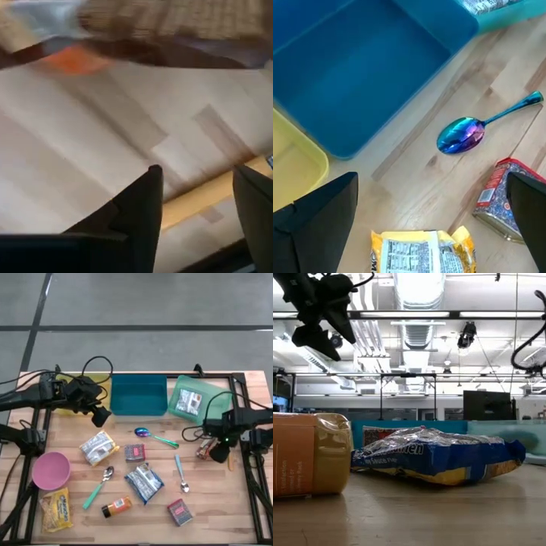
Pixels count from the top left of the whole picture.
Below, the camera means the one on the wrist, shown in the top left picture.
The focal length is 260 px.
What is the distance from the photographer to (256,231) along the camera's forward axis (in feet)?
0.283

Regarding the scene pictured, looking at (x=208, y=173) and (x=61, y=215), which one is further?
(x=61, y=215)

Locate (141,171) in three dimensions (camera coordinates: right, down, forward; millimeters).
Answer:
(3, 21, 161)

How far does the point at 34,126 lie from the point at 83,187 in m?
0.047

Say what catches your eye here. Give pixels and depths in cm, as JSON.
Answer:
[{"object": "yellow handle", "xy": [204, 196], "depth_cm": 15.4}]

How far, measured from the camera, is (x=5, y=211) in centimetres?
20.0

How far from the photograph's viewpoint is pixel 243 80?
12.2 centimetres

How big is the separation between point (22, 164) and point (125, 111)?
3.05 inches

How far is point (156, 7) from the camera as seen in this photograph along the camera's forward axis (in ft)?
0.231

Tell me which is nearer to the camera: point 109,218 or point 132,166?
point 109,218

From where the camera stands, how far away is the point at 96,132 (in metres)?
0.153

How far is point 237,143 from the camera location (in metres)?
0.139

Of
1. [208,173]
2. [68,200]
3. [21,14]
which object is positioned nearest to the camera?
[21,14]

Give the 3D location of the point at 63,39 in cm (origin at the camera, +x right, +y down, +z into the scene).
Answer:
(-2.2, -3.0, 8.7)

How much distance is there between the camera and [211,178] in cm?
15.4

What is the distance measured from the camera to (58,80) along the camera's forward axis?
0.466 feet
